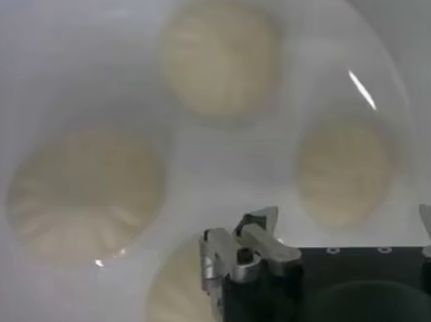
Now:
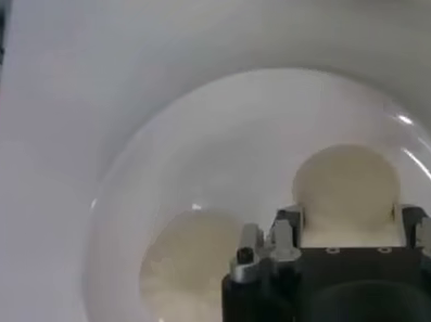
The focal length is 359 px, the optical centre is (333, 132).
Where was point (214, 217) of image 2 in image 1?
[106, 124]
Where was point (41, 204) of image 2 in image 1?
out of view
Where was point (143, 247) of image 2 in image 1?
[11, 170]
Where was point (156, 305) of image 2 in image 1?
[40, 241]
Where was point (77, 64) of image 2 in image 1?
out of view
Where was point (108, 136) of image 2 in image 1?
out of view
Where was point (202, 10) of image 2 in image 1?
out of view
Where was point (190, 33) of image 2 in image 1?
out of view
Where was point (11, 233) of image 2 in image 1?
out of view
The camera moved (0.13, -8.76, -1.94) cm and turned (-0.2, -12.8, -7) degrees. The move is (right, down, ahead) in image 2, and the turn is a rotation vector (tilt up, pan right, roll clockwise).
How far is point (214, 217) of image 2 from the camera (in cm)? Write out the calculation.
In image 1: (106, 124)
Lens distortion: small
Corrected for the turn = (106, 124) rotated by (0.2, 12.8, 7) degrees = (208, 103)
Disparity in y = 103 − 217 = -114 px
Pixels from centre = 103 − 132 = -29 px
Depth = (focal length × move down − pixels from centre × move ahead) ÷ disparity = (359 × (-8.76) − (-29) × (-1.94)) ÷ (-114) = (-3144.84 − 56.26) ÷ (-114) = -3201.1 ÷ (-114) = 28.1 cm
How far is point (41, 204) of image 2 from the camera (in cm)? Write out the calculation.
In image 1: out of view, so can't triangulate
Depth by eye ≈ 26.3 cm
